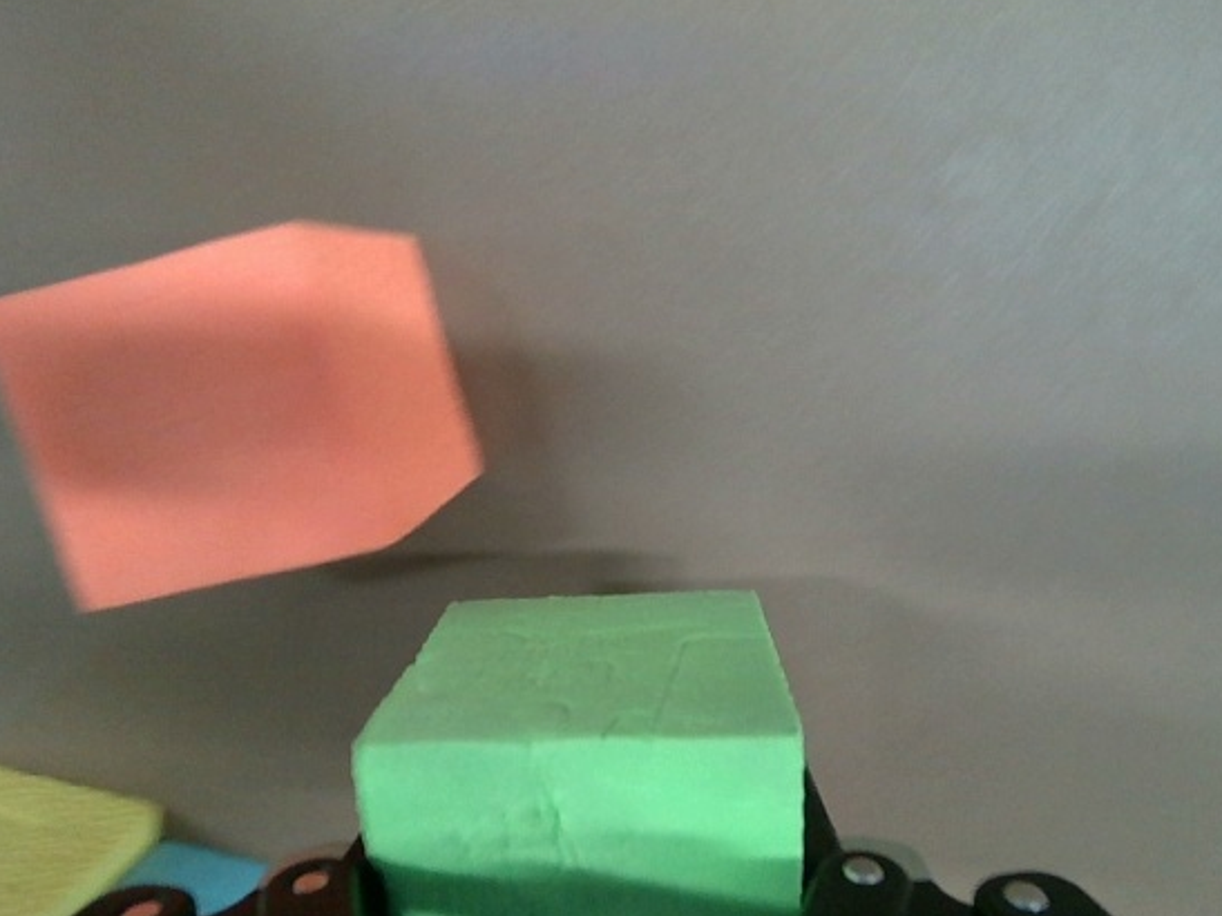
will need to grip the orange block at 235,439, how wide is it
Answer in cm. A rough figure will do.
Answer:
about 6 cm
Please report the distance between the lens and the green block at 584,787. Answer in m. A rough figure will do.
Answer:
about 0.11 m
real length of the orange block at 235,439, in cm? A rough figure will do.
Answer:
about 8 cm
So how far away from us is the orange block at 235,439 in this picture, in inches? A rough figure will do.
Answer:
about 6 in
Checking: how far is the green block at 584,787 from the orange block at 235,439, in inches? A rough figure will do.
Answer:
about 4 in
